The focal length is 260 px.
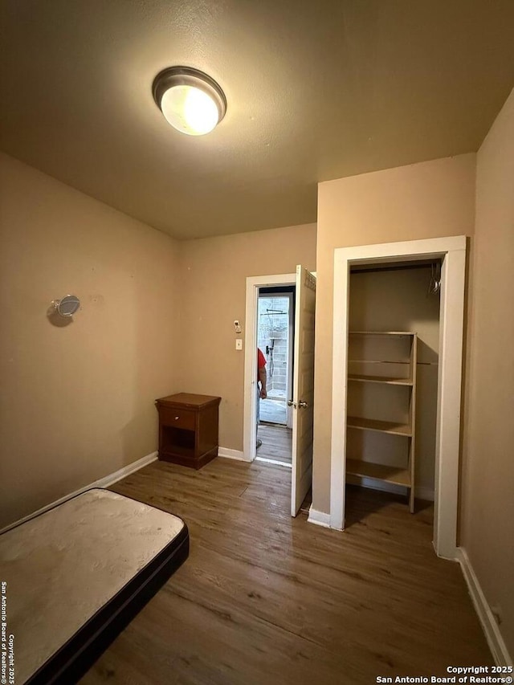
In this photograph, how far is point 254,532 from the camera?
1.86 meters

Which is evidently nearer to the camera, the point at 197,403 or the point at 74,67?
the point at 74,67

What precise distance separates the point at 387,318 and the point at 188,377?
239 centimetres

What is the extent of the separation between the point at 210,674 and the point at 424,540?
1573 mm

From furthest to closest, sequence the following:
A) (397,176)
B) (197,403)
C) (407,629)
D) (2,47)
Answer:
1. (197,403)
2. (397,176)
3. (407,629)
4. (2,47)

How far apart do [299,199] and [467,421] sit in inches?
81.3

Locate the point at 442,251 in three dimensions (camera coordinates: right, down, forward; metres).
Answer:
(1.20, -0.58, 1.65)

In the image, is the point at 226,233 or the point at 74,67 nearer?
the point at 74,67

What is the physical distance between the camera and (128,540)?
1.54 meters

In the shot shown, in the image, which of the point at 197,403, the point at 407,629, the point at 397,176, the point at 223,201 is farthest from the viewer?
the point at 197,403

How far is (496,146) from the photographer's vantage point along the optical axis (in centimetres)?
134

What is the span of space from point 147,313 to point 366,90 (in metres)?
2.54

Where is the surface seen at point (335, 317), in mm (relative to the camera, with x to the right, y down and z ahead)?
(576, -183, 1883)

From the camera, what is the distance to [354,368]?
8.33ft

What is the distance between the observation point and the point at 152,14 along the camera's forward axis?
3.08ft

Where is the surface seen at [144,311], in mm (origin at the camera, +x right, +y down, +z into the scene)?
(-1235, -334, 2799)

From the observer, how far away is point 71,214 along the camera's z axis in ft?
6.86

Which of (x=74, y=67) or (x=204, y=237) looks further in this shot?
(x=204, y=237)

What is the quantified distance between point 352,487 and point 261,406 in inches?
114

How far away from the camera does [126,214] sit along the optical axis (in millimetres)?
2555

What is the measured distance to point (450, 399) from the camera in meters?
1.64

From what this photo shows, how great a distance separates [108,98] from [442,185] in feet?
6.53

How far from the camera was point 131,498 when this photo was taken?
2.01 metres
